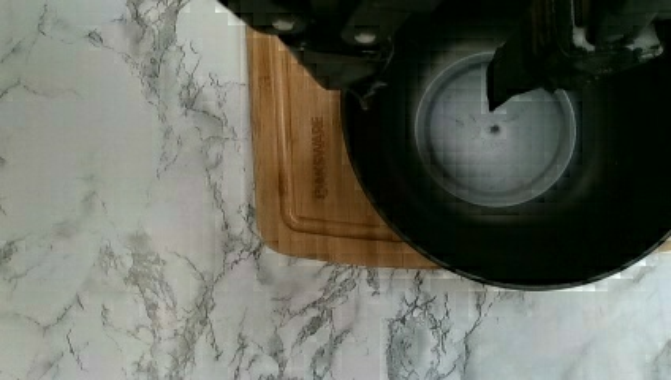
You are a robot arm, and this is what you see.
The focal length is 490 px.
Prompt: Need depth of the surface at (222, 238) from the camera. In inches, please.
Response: 12.3

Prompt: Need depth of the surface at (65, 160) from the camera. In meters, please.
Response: 0.327

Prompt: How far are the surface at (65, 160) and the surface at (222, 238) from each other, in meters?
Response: 0.120

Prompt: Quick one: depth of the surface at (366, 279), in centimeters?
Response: 30.3

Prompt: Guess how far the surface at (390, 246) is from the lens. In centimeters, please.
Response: 28.5

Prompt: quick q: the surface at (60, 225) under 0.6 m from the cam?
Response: Yep.

